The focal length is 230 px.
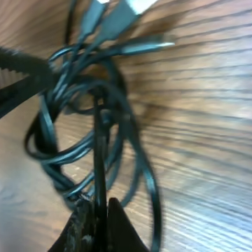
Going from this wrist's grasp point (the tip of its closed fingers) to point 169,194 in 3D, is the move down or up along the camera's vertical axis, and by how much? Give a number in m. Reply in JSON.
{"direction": "down", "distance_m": 0.021}

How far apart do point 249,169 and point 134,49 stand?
0.367 feet

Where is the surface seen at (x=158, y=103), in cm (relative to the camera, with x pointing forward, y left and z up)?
(17.9, -2.5, 1.8)

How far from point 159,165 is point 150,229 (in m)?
0.060

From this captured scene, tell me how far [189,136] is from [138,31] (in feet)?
0.294

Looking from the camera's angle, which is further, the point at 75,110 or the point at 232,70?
the point at 75,110

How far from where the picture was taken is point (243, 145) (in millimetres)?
150

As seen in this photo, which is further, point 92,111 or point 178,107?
point 92,111

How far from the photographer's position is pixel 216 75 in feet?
0.501

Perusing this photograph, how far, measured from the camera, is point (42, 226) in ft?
0.994

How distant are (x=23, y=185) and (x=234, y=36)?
30.9 centimetres

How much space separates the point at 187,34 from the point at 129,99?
0.066 metres

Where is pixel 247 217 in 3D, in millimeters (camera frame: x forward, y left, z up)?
(155, -79, -60)

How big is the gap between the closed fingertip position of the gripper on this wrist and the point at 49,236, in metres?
0.250

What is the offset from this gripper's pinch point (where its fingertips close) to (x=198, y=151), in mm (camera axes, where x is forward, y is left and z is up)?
(72, -60, 16)

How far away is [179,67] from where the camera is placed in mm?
165

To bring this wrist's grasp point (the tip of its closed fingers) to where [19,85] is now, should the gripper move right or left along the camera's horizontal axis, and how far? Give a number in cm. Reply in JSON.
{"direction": "left", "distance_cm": 7.1}

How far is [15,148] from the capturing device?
1.035ft

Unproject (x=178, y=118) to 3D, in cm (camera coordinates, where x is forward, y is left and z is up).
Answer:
(17.2, -3.8, 0.5)

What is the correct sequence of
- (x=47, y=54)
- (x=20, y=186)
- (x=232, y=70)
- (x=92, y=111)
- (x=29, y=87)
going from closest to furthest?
(x=232, y=70)
(x=29, y=87)
(x=92, y=111)
(x=47, y=54)
(x=20, y=186)

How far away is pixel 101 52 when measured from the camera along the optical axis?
6.76 inches

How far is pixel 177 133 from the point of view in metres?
0.174

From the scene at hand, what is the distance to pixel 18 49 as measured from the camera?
0.275m

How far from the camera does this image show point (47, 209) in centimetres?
29.0

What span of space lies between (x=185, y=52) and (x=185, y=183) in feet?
0.313

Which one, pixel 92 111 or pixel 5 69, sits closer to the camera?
pixel 5 69

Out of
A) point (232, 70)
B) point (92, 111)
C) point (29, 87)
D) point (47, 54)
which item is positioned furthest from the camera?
point (47, 54)
